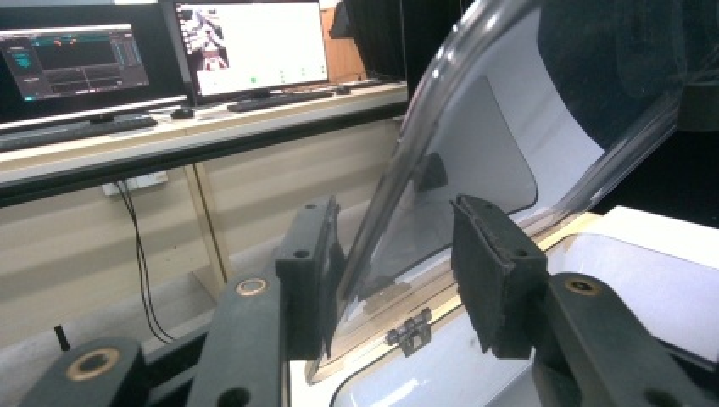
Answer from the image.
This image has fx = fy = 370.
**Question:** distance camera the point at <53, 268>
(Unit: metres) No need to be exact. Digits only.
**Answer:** 1.04

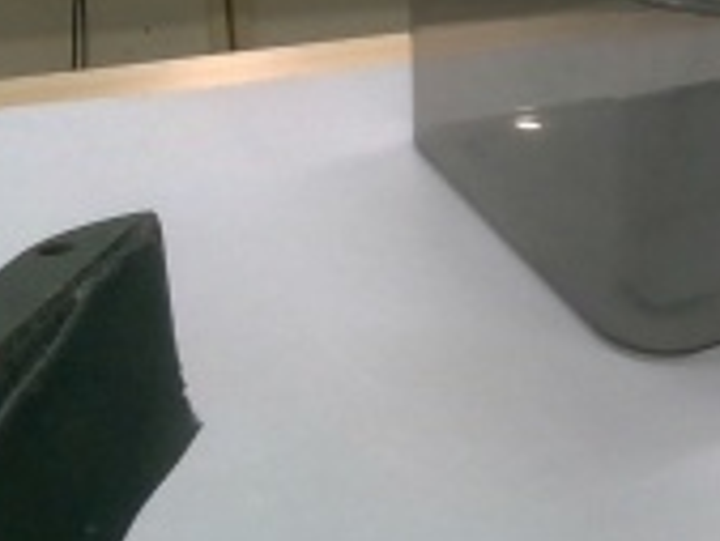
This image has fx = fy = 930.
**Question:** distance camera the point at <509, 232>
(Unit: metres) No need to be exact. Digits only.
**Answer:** 0.29

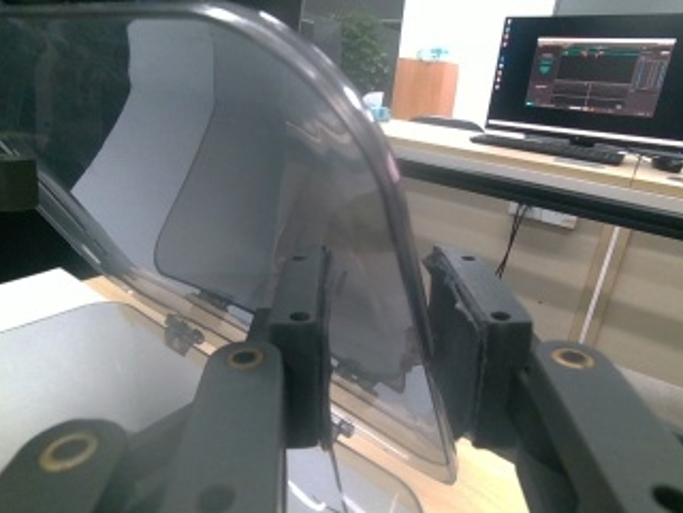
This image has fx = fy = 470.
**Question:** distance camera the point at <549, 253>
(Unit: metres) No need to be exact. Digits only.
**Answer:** 1.25

